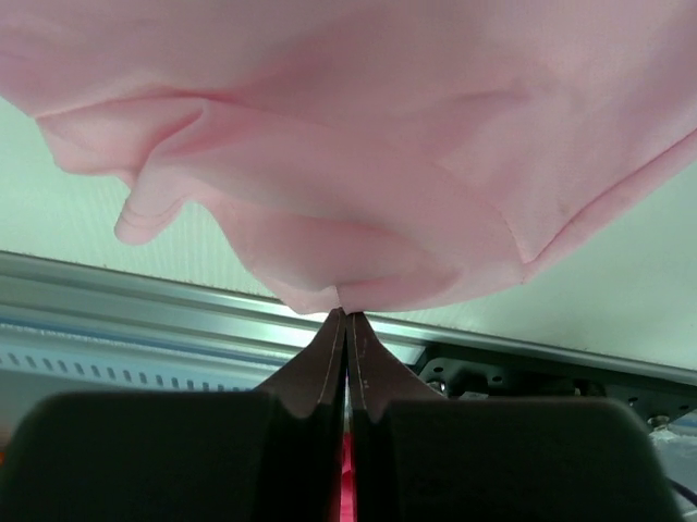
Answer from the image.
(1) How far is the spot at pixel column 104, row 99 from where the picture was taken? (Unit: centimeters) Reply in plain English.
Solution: That's 14.2 cm.
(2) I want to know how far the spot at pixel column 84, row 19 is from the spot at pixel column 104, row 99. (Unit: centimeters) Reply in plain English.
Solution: Roughly 2.3 cm in a straight line.
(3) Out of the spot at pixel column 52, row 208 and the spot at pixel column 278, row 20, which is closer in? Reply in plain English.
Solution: The spot at pixel column 278, row 20, I think.
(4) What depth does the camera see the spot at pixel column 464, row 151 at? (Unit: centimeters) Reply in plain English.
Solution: About 15.5 cm from the camera.
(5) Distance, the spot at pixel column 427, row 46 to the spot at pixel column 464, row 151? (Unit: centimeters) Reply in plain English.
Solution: Straight line: 4.0 cm.
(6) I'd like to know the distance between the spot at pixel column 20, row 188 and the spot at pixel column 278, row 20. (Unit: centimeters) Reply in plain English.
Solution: I'd say 14.3 cm.
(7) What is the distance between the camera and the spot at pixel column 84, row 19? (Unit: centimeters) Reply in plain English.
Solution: 12.9 cm or so.
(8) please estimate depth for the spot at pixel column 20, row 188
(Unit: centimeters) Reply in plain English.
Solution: Its depth is about 18.6 cm.
